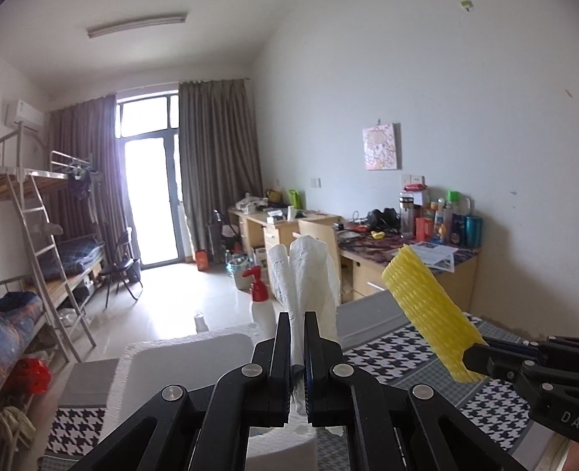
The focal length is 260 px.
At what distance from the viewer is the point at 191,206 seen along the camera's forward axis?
11.575 feet

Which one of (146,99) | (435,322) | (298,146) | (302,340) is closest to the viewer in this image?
(302,340)

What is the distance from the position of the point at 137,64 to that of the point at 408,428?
4247 mm

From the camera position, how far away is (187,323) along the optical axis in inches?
78.28

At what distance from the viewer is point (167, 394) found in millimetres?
62

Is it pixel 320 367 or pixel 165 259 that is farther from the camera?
pixel 165 259

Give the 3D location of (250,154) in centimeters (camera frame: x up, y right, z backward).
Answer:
(123.1, -58.7, -377.4)

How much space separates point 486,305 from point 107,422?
144.9 centimetres

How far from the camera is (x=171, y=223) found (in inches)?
141.33

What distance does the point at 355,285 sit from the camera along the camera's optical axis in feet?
3.722

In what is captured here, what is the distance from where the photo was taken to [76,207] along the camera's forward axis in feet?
9.040

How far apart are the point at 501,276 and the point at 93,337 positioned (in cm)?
296.6

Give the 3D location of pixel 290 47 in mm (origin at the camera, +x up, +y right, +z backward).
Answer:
(2121, -1, -2340)

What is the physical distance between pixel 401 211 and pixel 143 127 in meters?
3.706

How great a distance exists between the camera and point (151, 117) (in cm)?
321.7

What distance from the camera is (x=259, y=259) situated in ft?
8.734

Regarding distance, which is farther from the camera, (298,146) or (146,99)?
(146,99)

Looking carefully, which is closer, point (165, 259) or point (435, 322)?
point (435, 322)

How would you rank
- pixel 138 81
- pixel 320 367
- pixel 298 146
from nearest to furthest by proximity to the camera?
pixel 320 367 < pixel 298 146 < pixel 138 81

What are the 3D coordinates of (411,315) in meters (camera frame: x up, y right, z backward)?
(-0.056, 0.087, -0.163)

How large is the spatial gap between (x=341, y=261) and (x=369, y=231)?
350 mm

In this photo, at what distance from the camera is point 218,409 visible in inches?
2.29

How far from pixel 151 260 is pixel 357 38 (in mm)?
3783
